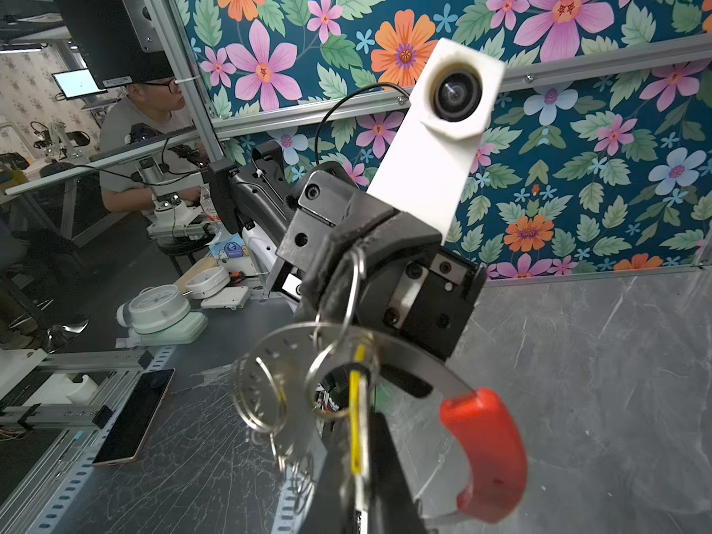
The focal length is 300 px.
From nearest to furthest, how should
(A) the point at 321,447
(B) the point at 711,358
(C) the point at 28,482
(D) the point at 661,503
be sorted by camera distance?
(A) the point at 321,447
(D) the point at 661,503
(B) the point at 711,358
(C) the point at 28,482

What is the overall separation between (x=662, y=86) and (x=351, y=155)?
21.82 inches

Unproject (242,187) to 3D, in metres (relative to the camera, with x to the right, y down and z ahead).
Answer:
(-0.130, -0.086, 0.345)

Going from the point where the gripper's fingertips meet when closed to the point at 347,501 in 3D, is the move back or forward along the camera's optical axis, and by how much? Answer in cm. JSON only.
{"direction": "back", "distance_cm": 3.2}

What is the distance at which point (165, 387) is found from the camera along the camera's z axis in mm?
593

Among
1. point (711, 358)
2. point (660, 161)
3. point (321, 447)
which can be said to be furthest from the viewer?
point (660, 161)

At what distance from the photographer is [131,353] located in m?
0.66

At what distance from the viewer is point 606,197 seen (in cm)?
61.5

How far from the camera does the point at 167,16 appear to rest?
491mm

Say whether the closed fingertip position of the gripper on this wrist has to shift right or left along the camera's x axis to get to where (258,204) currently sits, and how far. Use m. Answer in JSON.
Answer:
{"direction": "left", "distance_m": 0.108}

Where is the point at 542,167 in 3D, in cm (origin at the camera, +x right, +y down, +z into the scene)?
(37.6, -18.9, 59.6)

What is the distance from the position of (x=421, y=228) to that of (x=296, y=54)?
539 mm

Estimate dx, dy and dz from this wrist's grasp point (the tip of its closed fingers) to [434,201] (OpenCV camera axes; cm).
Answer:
(3.8, -7.8, 5.2)

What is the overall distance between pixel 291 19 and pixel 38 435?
84.6 cm

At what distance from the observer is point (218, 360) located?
0.63 metres

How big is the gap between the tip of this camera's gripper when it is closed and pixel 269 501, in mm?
436

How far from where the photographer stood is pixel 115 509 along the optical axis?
17.93 inches

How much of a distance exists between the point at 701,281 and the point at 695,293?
47 mm

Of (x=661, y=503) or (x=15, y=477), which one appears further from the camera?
(x=15, y=477)

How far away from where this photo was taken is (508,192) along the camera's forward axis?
631 millimetres

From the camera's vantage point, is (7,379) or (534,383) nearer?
(534,383)

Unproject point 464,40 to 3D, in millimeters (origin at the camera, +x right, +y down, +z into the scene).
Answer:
(181, -356, 489)

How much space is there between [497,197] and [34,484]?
96.2 cm

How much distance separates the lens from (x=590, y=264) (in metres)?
0.70

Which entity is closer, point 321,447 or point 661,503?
point 321,447

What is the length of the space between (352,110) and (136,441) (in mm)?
654

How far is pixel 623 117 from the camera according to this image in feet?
1.74
